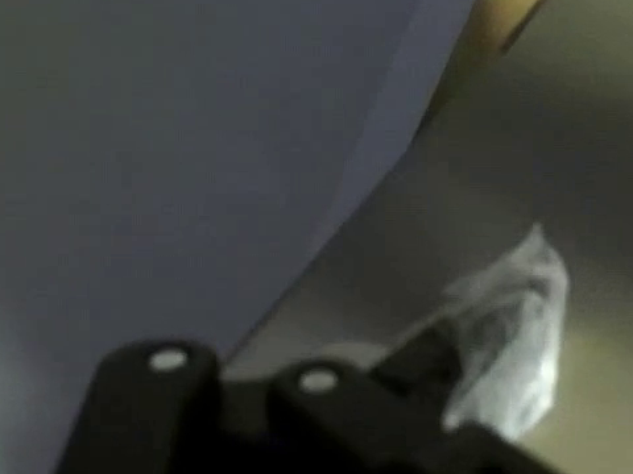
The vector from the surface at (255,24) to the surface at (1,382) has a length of 11.3 inches.
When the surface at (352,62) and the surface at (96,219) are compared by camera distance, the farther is the surface at (96,219).
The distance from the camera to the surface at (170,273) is 22.2 inches.
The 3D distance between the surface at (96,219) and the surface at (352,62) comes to 7.5 inches.
